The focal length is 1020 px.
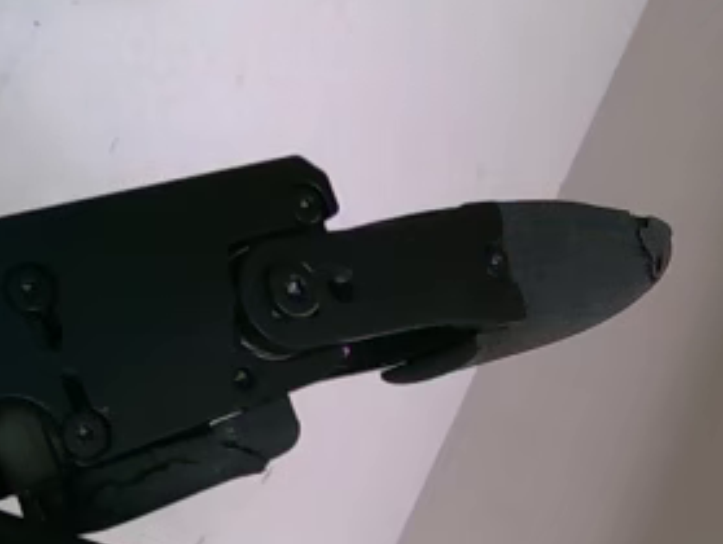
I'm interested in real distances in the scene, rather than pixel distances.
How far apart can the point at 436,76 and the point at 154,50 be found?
23.5 cm

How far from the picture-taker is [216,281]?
0.087 meters

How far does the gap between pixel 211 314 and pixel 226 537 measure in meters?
0.433

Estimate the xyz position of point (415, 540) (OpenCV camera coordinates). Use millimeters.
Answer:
(39, 190, 707)

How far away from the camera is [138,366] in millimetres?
81

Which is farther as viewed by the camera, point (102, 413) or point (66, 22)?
point (66, 22)

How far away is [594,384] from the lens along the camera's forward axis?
74.7 centimetres

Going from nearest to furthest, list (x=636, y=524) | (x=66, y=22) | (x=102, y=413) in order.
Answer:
(x=102, y=413)
(x=66, y=22)
(x=636, y=524)

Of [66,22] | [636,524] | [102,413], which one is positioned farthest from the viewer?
[636,524]

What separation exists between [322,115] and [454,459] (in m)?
0.342

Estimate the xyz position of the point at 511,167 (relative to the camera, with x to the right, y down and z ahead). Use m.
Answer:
(0.101, -0.069, 0.701)

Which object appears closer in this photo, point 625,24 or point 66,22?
point 66,22

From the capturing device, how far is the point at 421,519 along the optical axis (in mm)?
714

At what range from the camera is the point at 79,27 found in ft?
1.080

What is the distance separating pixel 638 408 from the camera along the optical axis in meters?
0.738

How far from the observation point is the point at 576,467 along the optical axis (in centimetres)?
72.0

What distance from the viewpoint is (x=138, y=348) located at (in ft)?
0.267

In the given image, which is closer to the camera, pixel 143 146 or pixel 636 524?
pixel 143 146

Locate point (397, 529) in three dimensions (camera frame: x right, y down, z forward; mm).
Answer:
(26, 184, 711)

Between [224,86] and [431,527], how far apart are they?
41.0 cm

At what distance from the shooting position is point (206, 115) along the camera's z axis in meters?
0.396

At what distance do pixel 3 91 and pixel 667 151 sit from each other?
62.8 centimetres

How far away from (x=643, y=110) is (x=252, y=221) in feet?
2.630
